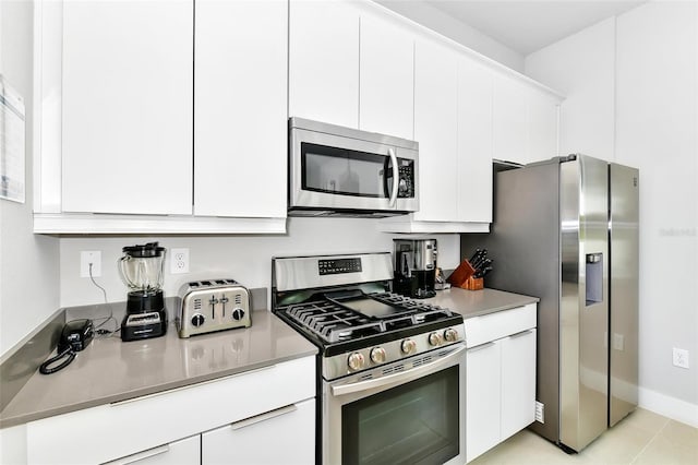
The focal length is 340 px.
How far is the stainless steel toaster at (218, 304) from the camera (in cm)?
143.5
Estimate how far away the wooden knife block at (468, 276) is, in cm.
236.7
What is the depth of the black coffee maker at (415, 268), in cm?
214.3
